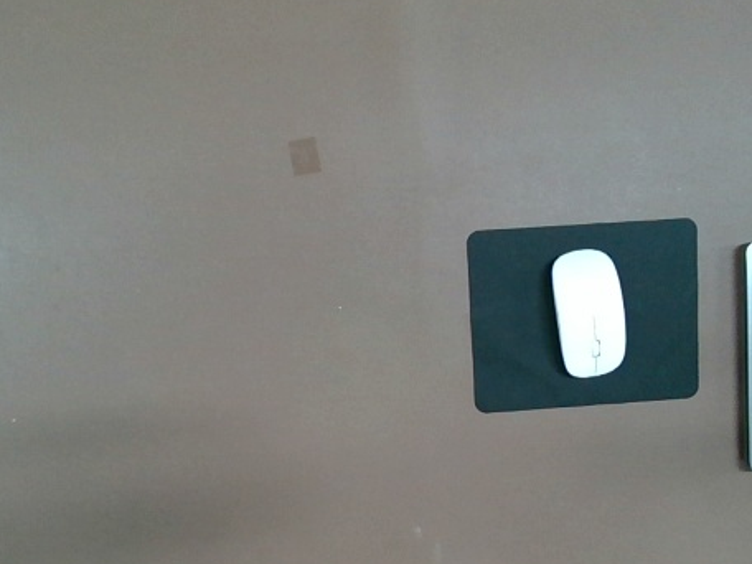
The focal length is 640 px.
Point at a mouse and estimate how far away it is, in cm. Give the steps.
Location: (584, 281)
Edge pixels: (581, 249), (599, 375)
Apparent size = √((599 − 581)² + (375 − 249)²) = 127 px
Real size ≈ 11.1 cm
Distance from the camera = focal length × real size / apparent size = 640 × 11.1 / 127 = 55.9 cm
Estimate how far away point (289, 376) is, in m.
0.56
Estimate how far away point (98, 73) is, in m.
0.52
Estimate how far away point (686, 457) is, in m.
0.58
